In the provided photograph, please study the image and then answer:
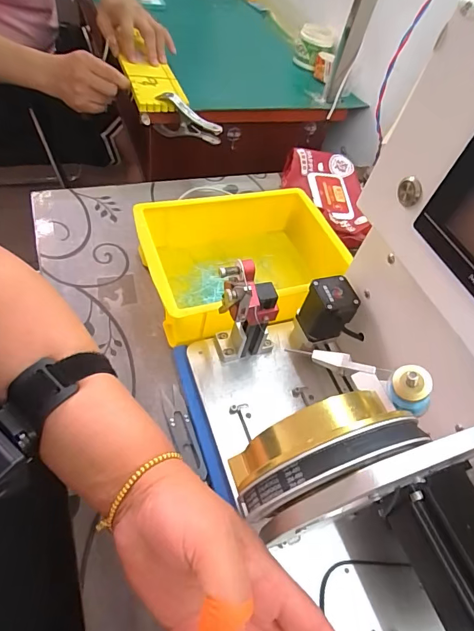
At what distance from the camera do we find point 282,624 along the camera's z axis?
0.730 ft

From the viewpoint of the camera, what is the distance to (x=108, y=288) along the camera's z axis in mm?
495

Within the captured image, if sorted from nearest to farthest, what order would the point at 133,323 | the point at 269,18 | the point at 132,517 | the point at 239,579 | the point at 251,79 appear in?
the point at 239,579, the point at 132,517, the point at 133,323, the point at 269,18, the point at 251,79

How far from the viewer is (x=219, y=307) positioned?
1.329ft

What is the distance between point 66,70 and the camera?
0.607m

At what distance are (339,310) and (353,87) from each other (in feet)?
1.907

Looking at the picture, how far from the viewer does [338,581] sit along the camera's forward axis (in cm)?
33.2

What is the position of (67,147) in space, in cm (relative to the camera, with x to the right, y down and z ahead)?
(-44.4, -44.3, 103.4)

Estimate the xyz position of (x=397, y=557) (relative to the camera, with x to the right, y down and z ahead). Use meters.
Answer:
(0.140, 0.211, 0.352)

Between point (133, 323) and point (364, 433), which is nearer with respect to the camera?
point (364, 433)

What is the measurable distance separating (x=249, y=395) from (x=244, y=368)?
1.35 inches

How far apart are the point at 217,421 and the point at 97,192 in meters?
0.401

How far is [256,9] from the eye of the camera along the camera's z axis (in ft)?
3.350

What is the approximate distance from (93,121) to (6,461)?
92.2 cm

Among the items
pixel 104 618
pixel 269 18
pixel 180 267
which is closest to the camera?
pixel 104 618

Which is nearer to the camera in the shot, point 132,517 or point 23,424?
point 132,517

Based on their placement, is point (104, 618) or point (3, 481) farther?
point (104, 618)

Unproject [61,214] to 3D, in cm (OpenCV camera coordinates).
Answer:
(-24.9, -14.6, 56.3)

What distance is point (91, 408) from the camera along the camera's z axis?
269mm

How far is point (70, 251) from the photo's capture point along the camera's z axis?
1.716 ft

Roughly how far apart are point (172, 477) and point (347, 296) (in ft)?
0.808

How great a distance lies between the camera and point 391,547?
14.04 inches

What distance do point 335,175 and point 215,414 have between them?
44.3 centimetres
